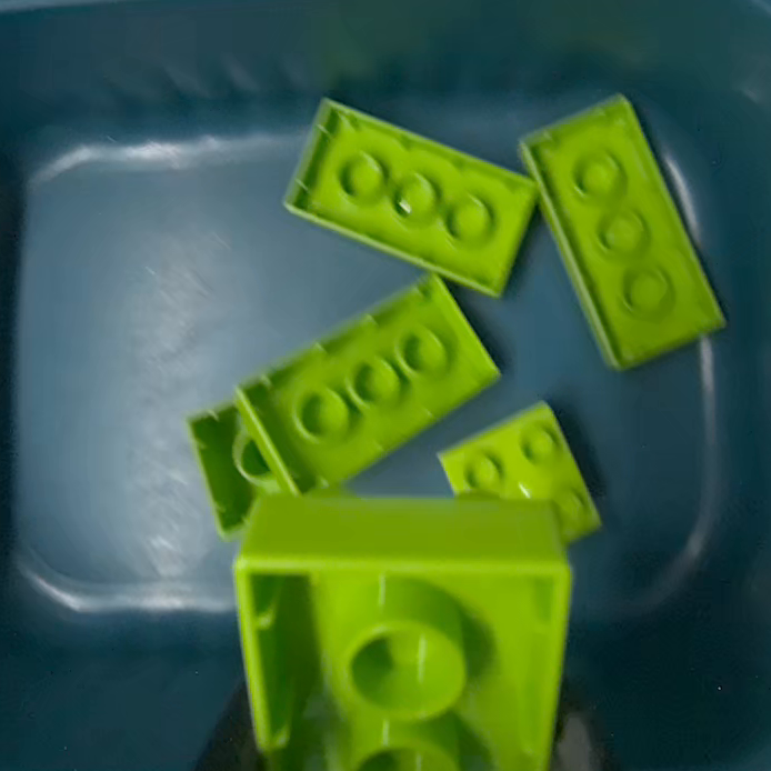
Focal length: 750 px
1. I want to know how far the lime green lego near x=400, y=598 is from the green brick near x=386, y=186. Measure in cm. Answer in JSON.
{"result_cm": 15.3}
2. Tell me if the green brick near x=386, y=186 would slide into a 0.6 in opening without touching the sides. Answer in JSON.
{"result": false}
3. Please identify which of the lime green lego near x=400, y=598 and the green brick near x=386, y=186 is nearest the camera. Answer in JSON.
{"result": "lime green lego"}
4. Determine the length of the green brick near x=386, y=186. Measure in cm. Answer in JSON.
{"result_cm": 6.5}
